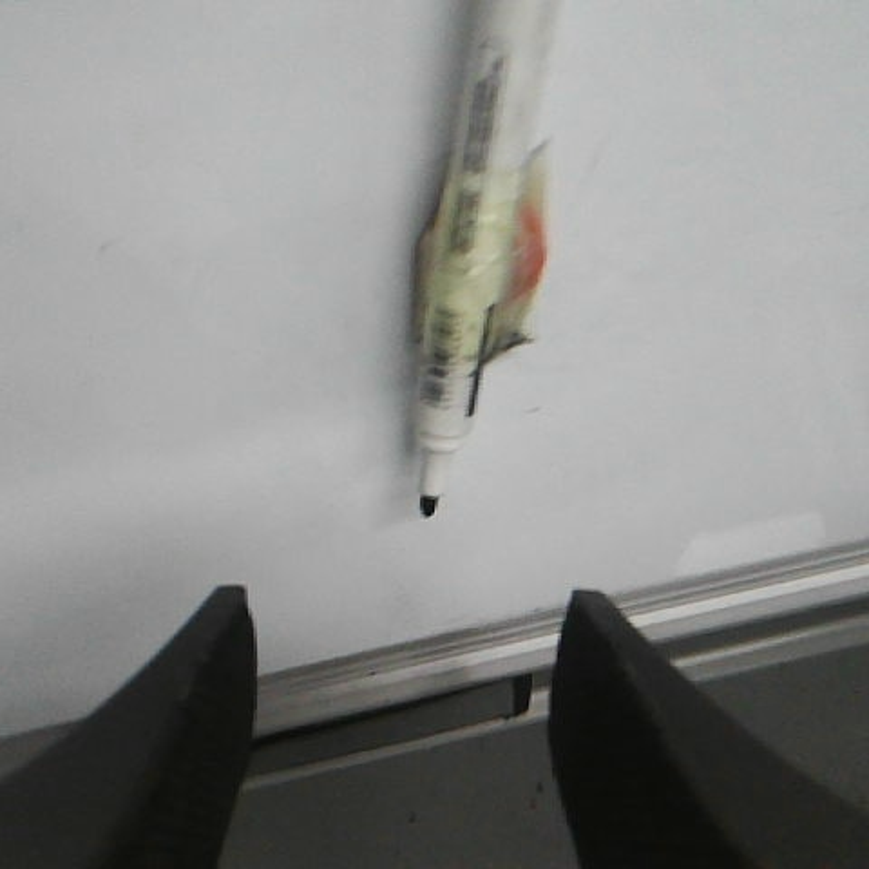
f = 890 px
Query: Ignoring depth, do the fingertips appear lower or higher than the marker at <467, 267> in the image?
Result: In the image, the fingertips appear lower than the marker at <467, 267>.
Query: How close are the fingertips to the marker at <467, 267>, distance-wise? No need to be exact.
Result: That's about 9 cm.
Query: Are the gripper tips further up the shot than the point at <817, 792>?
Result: Yes.
